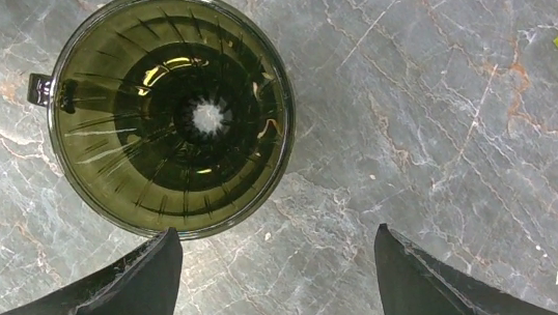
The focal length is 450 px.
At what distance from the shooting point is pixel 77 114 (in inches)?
7.93

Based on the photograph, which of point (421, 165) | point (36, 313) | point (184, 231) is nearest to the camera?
point (36, 313)

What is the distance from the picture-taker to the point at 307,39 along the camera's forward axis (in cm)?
26.7

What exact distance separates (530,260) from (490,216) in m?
0.04

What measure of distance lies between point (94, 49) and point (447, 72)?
0.630 feet

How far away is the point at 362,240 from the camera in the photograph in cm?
27.8

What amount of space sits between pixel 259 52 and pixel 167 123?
8.8 cm

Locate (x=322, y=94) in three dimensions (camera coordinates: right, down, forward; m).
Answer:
(0.026, -0.037, 0.270)

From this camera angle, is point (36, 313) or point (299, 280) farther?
point (299, 280)

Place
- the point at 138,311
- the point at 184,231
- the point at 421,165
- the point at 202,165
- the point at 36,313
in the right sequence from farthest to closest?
the point at 421,165
the point at 202,165
the point at 184,231
the point at 138,311
the point at 36,313

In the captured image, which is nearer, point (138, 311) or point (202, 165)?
point (138, 311)

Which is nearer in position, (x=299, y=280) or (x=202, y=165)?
(x=202, y=165)

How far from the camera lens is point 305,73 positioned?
0.884ft

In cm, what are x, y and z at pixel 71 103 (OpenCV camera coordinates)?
(-9.1, -2.4, 19.8)

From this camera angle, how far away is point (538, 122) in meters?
0.27

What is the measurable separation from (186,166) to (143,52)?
6.4 cm

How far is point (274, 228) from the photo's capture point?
27.9 cm

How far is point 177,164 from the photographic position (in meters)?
0.24

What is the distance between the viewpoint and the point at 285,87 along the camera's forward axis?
0.19 meters

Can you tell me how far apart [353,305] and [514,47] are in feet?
0.60

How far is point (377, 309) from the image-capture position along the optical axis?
0.28 m

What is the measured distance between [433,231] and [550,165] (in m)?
0.08

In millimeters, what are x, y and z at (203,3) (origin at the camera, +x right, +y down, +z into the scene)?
(-30, -61, 182)
